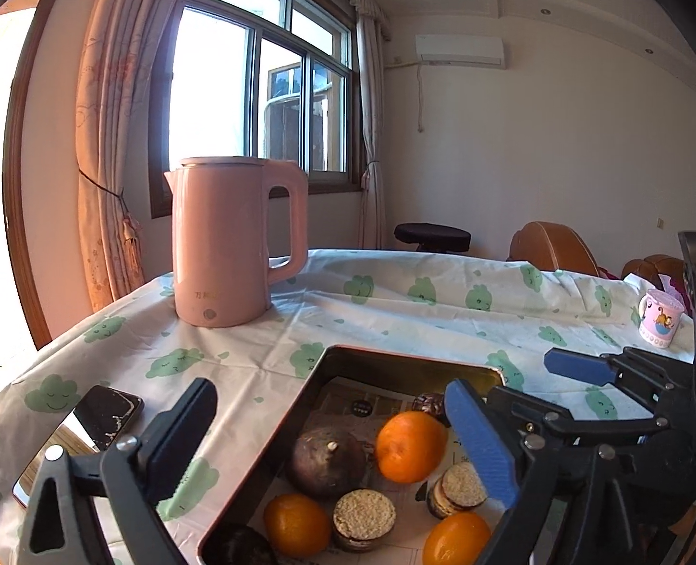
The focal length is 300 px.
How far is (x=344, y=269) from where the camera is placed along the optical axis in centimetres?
45.5

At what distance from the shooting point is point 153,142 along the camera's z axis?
791 millimetres

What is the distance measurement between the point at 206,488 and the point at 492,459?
0.567 ft

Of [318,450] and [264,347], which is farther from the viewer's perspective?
[264,347]

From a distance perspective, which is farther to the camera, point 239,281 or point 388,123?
point 388,123

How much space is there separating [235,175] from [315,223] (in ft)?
5.195

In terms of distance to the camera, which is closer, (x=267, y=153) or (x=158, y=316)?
(x=158, y=316)

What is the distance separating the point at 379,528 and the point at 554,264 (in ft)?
4.749

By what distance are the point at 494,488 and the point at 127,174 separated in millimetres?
1075

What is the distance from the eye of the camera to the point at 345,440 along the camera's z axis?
0.496 ft

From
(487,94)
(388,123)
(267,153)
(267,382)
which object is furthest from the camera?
(388,123)

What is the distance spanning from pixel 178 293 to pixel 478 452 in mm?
379

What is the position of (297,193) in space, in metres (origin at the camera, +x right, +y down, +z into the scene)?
(-0.066, -0.118, 0.372)

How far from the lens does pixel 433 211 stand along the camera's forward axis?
248.5 cm

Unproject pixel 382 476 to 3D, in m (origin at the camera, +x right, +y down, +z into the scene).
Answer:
(0.025, 0.130, 0.165)

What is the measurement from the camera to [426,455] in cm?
13.4

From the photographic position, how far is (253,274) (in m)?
0.367

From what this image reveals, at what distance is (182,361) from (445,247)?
2.020 metres

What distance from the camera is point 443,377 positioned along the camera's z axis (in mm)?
227

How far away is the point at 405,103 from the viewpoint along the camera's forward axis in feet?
7.494

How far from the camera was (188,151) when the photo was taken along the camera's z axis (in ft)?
3.390

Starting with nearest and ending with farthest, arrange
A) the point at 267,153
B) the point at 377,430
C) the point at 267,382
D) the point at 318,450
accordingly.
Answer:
the point at 318,450 → the point at 377,430 → the point at 267,382 → the point at 267,153

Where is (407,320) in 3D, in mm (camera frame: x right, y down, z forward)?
(75, 47, 365)
